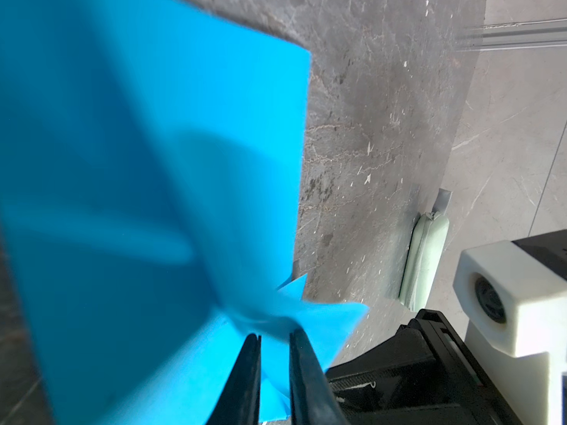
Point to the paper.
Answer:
(146,162)

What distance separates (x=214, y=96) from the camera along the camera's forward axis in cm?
7.5

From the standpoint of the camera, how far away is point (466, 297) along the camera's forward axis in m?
0.123

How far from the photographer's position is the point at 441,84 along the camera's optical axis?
32.7 centimetres

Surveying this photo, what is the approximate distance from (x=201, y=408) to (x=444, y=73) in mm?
407

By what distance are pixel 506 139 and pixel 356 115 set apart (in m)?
0.632

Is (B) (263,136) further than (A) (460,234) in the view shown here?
No

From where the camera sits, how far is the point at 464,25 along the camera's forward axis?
1.162ft

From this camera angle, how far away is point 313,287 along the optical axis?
17.3 centimetres

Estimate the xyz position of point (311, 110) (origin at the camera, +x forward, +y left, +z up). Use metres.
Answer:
(0.117, -0.013, 0.043)

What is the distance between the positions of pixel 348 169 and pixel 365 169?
0.030m

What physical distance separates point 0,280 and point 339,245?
0.170m

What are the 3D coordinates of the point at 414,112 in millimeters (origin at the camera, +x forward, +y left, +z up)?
(260, -131, 94)

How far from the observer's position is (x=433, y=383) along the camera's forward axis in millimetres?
149

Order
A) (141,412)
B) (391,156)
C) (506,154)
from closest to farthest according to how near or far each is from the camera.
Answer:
(141,412)
(391,156)
(506,154)

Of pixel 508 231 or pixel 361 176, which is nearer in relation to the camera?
pixel 361 176

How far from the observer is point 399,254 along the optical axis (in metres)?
0.404

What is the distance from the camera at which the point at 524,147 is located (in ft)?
1.867
